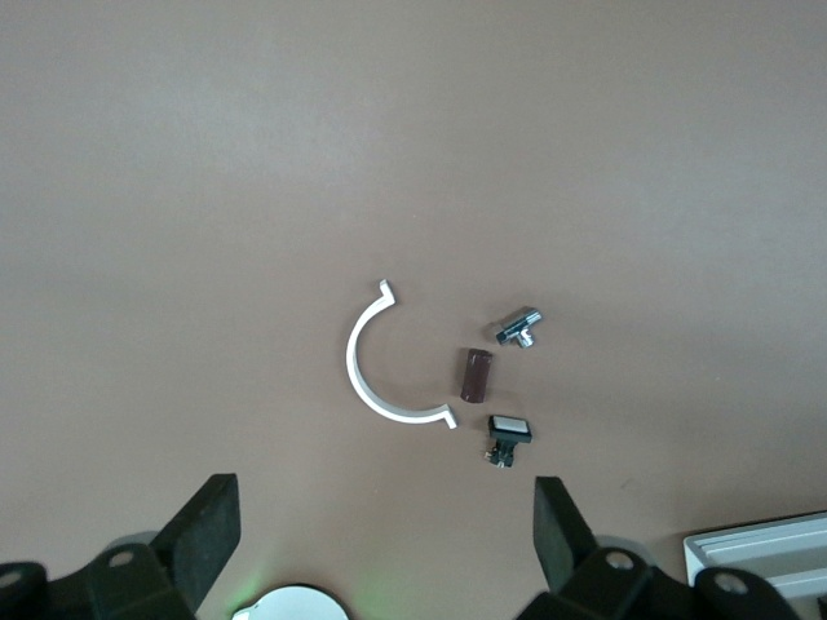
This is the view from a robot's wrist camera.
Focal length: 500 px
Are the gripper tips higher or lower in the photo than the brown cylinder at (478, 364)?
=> lower
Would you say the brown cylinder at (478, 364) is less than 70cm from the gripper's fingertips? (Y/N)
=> Y
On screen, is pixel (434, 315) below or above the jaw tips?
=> above
